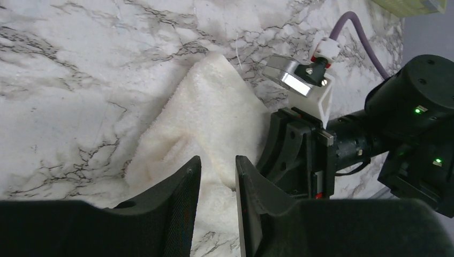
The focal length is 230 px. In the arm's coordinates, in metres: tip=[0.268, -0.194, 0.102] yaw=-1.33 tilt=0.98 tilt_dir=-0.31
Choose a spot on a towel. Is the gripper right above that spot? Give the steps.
Towel: pixel (209, 118)
Going straight down, the gripper lands at: (178, 148)
Error right in the picture ≈ 0.039 m
Error up in the picture ≈ 0.023 m
Picture right, in the arm's axes = (cos(yaw), sin(yaw)) = (cos(-1.33), sin(-1.33)) = (0.238, -0.971)
Picture up, in the arm's axes = (-sin(yaw), cos(yaw)) = (0.971, 0.238)
Move = error right × picture right + error up × picture up = 0.039 × (0.238, -0.971) + 0.023 × (0.971, 0.238) = (0.032, -0.032) m
Target = tip + move = (0.268, -0.194) + (0.032, -0.032) = (0.300, -0.226) m
Distance to move = √(0.032² + (-0.032)²) = 0.045 m
Lined up (within 0.02 m)? 0.045 ≥ 0.02, so no
